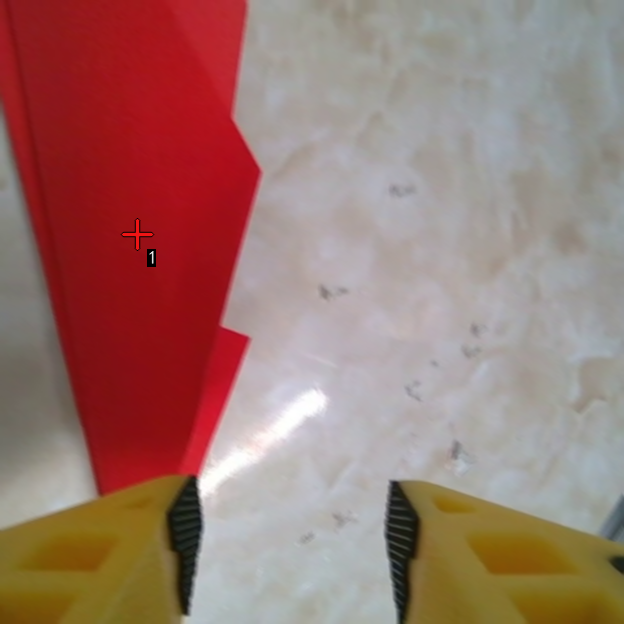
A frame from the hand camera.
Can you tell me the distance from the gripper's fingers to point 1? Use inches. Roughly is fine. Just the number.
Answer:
4
